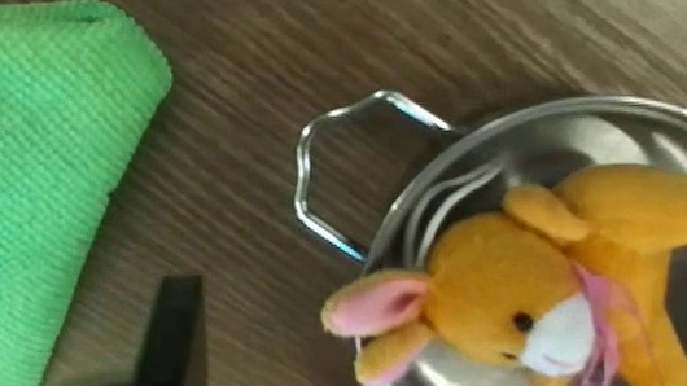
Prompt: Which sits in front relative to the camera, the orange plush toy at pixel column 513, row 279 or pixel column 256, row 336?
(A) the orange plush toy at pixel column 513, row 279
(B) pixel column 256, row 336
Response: A

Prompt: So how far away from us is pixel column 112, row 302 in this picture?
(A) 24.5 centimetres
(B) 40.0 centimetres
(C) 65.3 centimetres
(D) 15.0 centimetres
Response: A

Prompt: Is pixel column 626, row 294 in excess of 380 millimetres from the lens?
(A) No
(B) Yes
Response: A

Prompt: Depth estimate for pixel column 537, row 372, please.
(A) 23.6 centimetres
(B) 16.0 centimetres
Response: A

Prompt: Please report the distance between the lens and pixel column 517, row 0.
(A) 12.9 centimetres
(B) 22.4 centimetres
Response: B

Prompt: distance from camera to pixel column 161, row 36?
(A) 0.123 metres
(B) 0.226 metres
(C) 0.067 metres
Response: B

